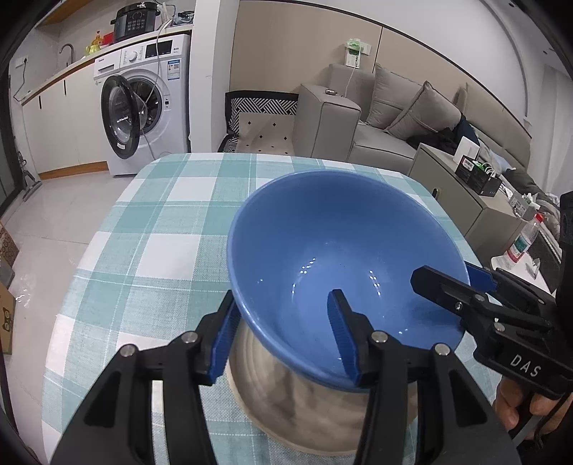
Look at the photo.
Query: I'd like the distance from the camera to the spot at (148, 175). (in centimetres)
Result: 37.1 cm.
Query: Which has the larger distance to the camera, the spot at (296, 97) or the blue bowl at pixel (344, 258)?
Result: The spot at (296, 97).
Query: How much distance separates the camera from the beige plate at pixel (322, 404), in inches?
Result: 5.7 in.
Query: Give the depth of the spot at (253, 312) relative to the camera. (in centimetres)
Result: 9.4 cm.
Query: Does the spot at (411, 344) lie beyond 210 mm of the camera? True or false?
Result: False.
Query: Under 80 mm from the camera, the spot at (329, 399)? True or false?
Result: False.
